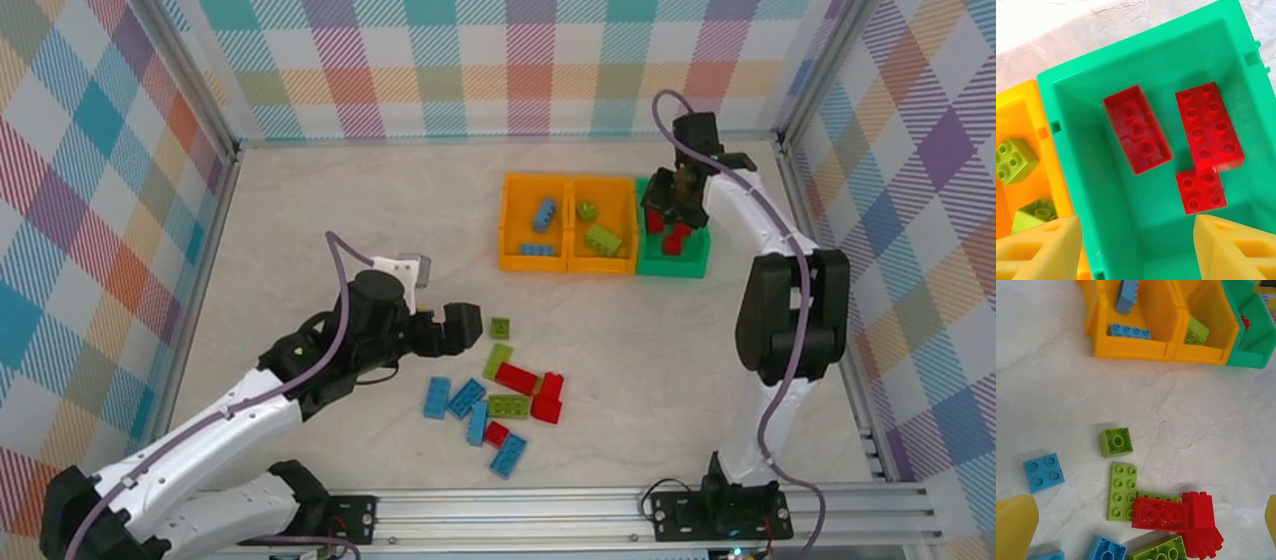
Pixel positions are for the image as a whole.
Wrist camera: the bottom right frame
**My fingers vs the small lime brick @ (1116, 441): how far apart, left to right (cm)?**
left: 4 cm

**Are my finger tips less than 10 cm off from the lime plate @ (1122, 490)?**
no

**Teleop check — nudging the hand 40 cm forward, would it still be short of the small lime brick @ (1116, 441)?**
no

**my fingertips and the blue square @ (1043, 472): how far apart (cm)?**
around 17 cm

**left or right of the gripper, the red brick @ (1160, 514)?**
right

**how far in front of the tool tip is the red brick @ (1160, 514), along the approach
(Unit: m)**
around 0.12 m

